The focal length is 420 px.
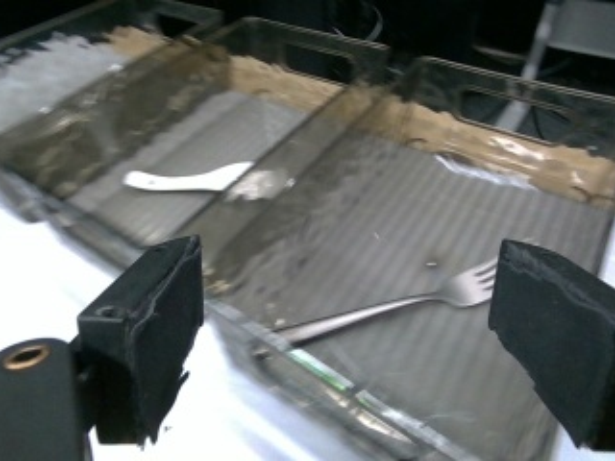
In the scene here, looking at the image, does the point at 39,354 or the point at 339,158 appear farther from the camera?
the point at 339,158

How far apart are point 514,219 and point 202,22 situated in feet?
1.189

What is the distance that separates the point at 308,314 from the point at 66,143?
0.775 ft

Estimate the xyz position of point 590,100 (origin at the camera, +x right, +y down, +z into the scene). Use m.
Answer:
(0.193, -0.088, 0.283)

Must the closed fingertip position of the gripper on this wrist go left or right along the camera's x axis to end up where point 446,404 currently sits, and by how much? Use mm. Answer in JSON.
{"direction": "right", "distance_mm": 66}

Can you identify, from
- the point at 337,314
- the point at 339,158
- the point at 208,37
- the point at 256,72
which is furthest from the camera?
the point at 256,72

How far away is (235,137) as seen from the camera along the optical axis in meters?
0.396

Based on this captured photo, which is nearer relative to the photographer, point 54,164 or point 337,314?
point 337,314

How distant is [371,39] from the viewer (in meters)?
1.580

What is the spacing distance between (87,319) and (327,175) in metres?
0.229

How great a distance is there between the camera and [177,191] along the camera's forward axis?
348 millimetres

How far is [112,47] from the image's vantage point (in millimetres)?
490

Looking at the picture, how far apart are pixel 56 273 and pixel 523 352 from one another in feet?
1.013

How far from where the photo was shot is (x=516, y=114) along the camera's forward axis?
4.964ft

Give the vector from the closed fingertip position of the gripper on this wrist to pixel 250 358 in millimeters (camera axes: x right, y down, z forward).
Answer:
(-37, 59, 101)

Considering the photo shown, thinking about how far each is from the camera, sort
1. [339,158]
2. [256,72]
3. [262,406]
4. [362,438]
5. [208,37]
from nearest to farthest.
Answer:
[362,438] < [262,406] < [339,158] < [208,37] < [256,72]

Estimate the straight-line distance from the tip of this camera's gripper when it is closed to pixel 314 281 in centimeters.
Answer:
17.1

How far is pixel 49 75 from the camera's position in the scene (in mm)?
442

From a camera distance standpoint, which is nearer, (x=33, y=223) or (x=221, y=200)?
(x=221, y=200)

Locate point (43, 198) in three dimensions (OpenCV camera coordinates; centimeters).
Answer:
(-16.0, -1.9, 25.1)

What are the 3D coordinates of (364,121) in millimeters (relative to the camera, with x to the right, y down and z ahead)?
(40, -76, 293)

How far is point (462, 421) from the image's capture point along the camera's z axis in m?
0.216

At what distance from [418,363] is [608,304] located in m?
0.183

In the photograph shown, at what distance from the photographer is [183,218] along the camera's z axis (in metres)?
0.327

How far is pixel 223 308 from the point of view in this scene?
19.0 cm

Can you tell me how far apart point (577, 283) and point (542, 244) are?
9.62 inches

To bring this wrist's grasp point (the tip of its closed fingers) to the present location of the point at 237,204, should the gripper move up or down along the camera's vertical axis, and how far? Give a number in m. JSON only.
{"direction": "up", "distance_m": 0.022}
